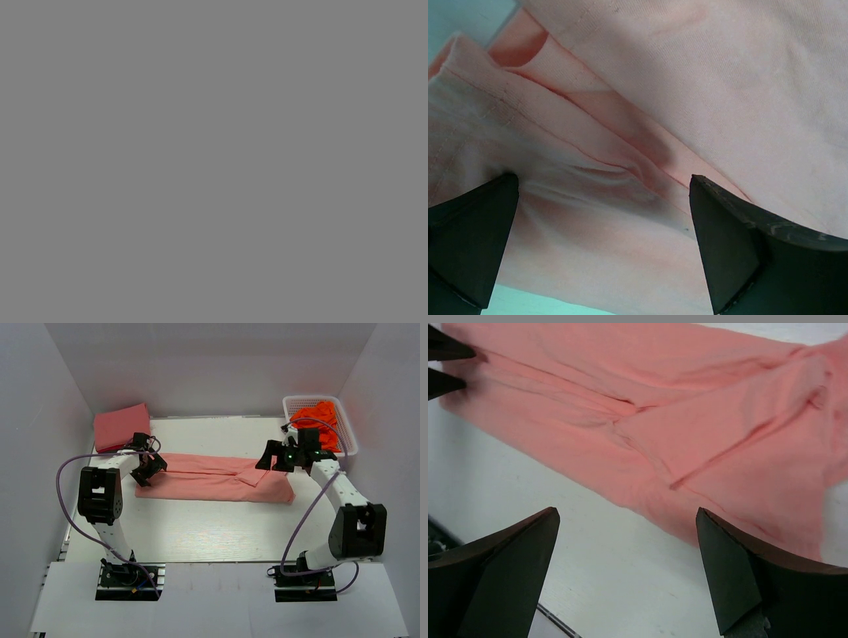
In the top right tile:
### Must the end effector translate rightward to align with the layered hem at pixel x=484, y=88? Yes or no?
No.

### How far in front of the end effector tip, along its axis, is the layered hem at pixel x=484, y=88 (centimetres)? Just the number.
0.5

